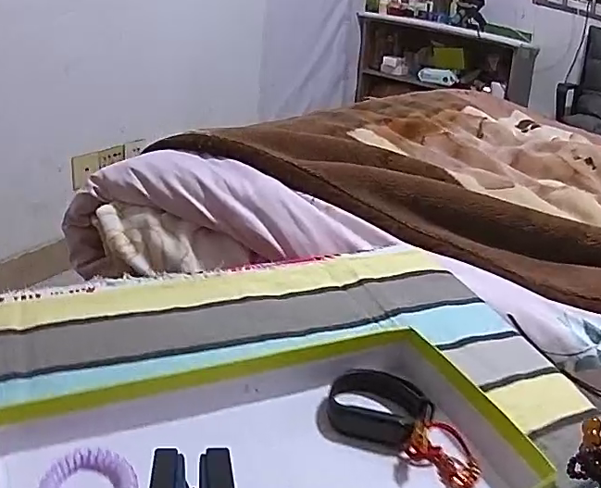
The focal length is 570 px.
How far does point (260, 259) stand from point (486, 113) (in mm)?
1097

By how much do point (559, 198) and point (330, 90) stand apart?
1.660 m

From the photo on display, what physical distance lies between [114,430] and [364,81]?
2451 millimetres

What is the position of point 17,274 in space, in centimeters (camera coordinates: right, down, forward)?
(-73.3, 6.8, 135.3)

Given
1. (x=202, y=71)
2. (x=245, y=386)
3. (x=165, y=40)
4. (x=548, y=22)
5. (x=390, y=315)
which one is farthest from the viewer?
(x=548, y=22)

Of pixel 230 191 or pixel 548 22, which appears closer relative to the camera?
pixel 230 191

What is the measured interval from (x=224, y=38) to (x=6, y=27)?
0.784m

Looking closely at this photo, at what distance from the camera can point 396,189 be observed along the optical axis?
2.501ft

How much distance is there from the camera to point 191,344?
0.391 m

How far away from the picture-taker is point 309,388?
359 mm

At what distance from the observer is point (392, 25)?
2.511 meters

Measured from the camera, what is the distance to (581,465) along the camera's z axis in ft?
0.634

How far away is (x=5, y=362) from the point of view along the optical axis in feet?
1.128

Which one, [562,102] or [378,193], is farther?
[562,102]

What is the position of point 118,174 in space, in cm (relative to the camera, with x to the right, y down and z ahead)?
(-24.1, -9.6, 73.3)

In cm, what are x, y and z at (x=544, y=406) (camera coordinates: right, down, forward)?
(17.7, 10.7, 36.5)

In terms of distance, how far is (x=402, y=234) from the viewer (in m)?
0.713

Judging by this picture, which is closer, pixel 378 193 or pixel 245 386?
pixel 245 386

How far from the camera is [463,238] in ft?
2.437

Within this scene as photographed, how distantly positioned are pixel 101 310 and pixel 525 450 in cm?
31.5

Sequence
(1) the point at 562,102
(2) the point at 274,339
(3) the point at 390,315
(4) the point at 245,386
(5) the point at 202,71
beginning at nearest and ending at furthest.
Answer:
(4) the point at 245,386, (2) the point at 274,339, (3) the point at 390,315, (5) the point at 202,71, (1) the point at 562,102

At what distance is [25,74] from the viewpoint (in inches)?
47.77
